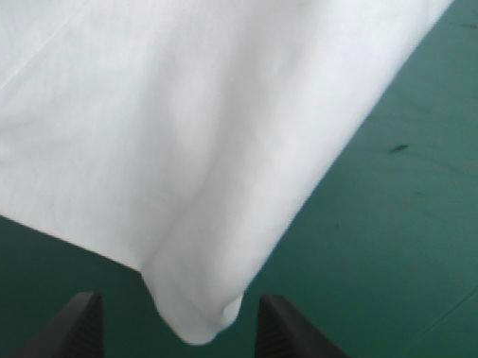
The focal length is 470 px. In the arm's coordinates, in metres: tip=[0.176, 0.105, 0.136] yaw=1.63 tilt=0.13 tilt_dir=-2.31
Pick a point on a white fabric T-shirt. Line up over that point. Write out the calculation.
White fabric T-shirt: pixel (149, 148)
Going straight down, the gripper lands at: (188, 272)
Gap right in the image ≈ -0.016 m
Gap up in the image ≈ 0.039 m
Image right, in the arm's axes = (cos(yaw), sin(yaw)) = (cos(1.63), sin(1.63)) = (-0.059, 0.998)
Image up, in the arm's axes = (-sin(yaw), cos(yaw)) = (-0.998, -0.059)
Move = gap right · image right + gap up · image up = -0.016 · (-0.059, 0.998) + 0.039 · (-0.998, -0.059) = (-0.038, -0.018) m
Target = tip + move = (0.176, 0.105) + (-0.038, -0.018) = (0.138, 0.087) m
Length of the move = √((-0.038)² + (-0.018)²) = 0.042 m
Lined up before moving (within 0.02 m)? 0.042 ≥ 0.02, so no
